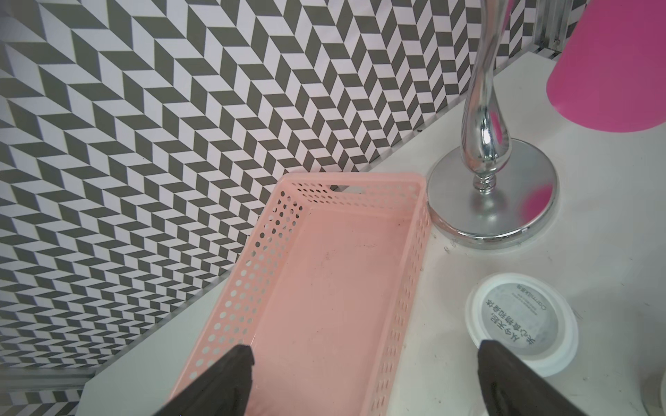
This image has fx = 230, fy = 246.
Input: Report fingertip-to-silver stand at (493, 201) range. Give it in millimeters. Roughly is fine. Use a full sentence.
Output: The straight-line distance between the gripper tips and the silver stand at (493, 201) is 258 mm.
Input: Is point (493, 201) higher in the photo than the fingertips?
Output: Yes.
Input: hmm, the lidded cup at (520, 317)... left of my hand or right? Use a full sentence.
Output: In the photo, the lidded cup at (520, 317) is found to the right of the gripper.
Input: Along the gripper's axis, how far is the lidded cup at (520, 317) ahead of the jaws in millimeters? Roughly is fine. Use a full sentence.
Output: Counting only the direction the gripper points, the lidded cup at (520, 317) is ahead of the jaw tips by 67 mm.
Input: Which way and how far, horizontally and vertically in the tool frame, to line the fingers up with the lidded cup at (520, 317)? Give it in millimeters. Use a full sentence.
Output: Aligning the claw with the lidded cup at (520, 317) in the tool frame takes 129 mm to the right and 56 mm down.
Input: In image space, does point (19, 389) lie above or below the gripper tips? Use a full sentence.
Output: Point (19, 389) appears below the gripper tips in the photo.
